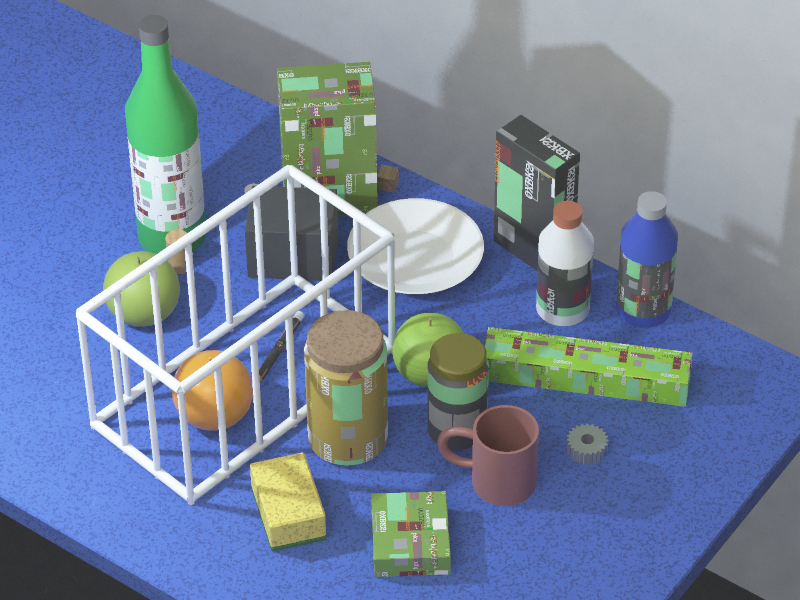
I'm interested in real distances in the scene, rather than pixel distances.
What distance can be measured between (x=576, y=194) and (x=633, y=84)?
38.4 cm

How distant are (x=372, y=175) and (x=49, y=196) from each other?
37.0cm

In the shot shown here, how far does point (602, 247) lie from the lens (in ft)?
11.586

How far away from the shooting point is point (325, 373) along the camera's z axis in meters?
2.748

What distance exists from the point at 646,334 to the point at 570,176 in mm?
189

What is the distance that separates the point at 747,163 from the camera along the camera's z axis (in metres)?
3.279

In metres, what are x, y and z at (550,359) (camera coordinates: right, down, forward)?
(0.157, 0.062, 2.895)

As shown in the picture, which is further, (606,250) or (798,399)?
(606,250)

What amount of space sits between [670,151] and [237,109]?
52.9 cm

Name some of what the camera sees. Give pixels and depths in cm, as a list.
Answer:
- box (588, 366): 288.8 cm
- plate (422, 246): 306.0 cm

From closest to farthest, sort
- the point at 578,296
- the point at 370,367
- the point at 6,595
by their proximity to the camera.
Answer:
the point at 370,367
the point at 578,296
the point at 6,595

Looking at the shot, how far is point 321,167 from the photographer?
9.991 ft

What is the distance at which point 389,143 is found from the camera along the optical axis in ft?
12.024

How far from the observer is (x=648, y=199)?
288.6cm

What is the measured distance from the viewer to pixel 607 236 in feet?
11.524

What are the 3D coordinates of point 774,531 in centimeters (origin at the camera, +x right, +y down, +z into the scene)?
(49.4, 30.5, 367.2)

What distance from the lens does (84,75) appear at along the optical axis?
3270 mm

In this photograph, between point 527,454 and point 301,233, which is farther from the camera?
point 301,233
